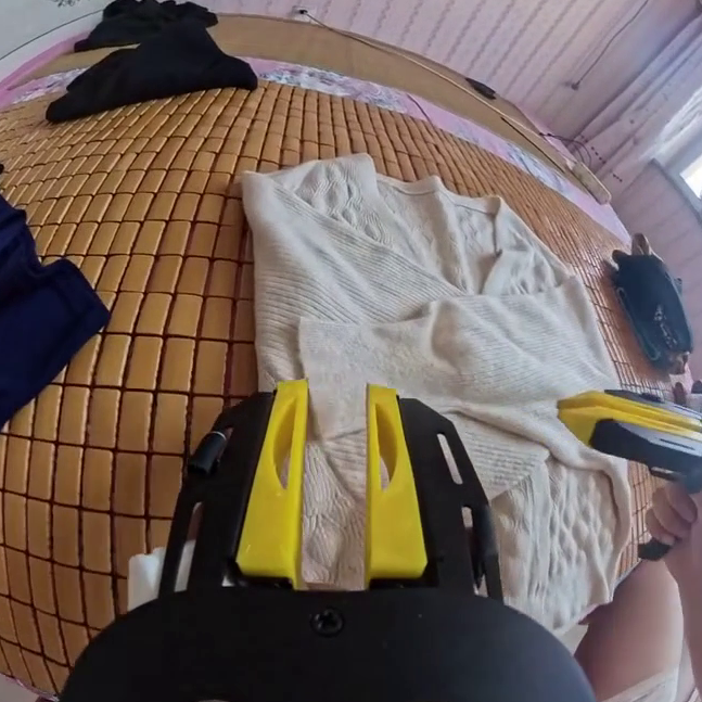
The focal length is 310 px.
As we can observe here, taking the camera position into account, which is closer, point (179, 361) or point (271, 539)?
point (271, 539)

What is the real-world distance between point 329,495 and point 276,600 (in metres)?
0.14

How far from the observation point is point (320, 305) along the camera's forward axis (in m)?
0.23

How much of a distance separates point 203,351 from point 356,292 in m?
0.13

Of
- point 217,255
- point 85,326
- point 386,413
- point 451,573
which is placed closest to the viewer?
point 451,573

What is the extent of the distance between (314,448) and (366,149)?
40.5cm

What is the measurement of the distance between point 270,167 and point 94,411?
29.3 cm

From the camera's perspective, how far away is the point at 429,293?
0.935ft

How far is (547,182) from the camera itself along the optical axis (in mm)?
667

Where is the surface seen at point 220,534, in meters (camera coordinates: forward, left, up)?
(0.059, 0.030, -0.042)

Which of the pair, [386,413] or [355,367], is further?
[355,367]

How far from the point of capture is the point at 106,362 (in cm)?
16.6

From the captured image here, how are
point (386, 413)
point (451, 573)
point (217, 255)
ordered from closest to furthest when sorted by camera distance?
point (451, 573)
point (386, 413)
point (217, 255)

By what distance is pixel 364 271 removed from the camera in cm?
26.4

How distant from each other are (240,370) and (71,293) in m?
0.15

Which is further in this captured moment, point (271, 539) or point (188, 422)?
point (188, 422)

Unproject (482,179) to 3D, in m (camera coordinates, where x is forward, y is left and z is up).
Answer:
(0.477, -0.234, 0.310)

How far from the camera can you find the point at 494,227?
0.40 metres

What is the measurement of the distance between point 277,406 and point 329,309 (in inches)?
5.45

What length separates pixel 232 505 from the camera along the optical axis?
2.60 inches

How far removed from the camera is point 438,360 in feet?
0.82

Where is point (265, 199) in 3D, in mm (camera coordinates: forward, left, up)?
(254, 76, 139)

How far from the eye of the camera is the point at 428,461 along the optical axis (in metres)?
0.08
